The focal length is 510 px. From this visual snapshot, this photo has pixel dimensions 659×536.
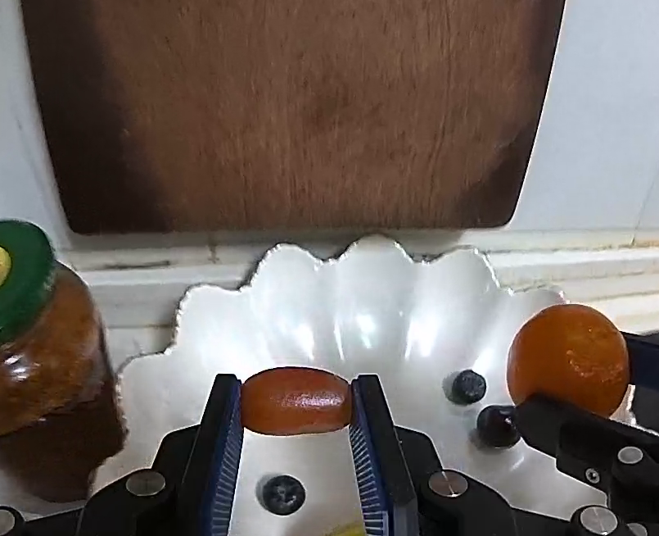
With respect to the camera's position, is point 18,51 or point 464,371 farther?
point 464,371

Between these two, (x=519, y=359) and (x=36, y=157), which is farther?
(x=36, y=157)

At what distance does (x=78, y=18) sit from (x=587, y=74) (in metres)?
0.294

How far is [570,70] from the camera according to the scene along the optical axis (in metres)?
0.272

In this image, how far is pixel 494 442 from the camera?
0.900 feet

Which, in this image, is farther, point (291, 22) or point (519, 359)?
point (291, 22)

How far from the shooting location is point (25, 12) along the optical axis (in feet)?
0.607

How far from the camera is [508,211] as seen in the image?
0.293 meters

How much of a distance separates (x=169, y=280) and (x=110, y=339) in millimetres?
66

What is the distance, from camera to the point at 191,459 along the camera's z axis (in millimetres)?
84

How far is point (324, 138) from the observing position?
25.2 centimetres

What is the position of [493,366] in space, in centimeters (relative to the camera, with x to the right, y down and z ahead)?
(10.8, 6.4, 31.4)

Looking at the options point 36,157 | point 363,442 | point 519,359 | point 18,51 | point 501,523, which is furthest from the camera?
point 36,157

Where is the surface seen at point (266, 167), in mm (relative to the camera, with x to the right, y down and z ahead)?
(-33, -53, 260)

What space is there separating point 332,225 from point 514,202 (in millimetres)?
112

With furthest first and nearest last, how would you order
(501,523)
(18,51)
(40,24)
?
(18,51) → (40,24) → (501,523)

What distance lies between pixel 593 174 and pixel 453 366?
0.568ft

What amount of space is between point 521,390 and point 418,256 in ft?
0.644

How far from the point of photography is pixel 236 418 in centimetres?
10.7

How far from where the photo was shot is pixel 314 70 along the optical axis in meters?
0.229

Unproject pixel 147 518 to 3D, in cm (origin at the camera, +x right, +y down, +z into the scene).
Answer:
(-2.8, 3.9, 6.8)

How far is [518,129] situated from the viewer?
0.844 feet
